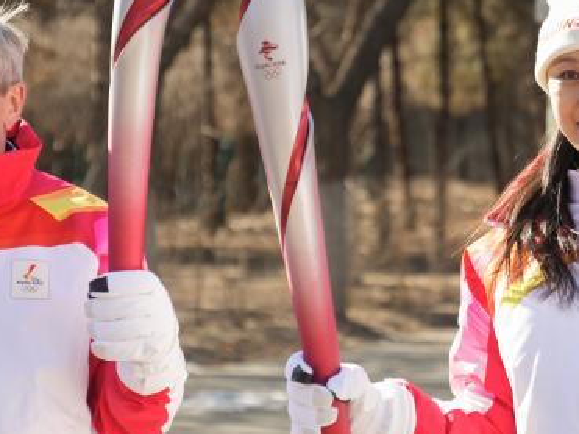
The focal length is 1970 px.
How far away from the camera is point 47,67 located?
1946 cm

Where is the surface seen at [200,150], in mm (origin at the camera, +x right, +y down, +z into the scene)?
(-946, -705, 20863)

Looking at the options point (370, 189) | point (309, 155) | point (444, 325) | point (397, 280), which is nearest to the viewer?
point (309, 155)

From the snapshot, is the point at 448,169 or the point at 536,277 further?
the point at 448,169

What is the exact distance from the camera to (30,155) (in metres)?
3.02

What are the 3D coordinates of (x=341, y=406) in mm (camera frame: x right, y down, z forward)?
(72, 267, 2775)

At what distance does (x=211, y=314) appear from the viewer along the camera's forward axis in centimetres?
1536

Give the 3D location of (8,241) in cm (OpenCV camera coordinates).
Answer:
(-42, 4, 295)

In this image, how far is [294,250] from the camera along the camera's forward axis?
2719mm

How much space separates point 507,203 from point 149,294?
633 millimetres

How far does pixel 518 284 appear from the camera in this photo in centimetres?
292

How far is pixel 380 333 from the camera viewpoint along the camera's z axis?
15.1m

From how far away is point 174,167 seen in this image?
21.1 meters

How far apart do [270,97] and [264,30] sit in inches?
3.7

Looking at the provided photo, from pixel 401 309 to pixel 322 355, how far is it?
556 inches

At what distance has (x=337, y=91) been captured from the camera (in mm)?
16201

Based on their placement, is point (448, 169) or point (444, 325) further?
point (448, 169)

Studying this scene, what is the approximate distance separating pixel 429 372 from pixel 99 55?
434 centimetres

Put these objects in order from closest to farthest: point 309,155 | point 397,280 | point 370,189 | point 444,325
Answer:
point 309,155 < point 444,325 < point 397,280 < point 370,189

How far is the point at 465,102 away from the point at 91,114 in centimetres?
1787

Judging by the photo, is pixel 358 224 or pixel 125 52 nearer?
pixel 125 52

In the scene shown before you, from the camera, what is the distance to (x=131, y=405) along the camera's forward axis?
9.29 ft

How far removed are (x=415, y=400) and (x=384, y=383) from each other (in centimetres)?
6
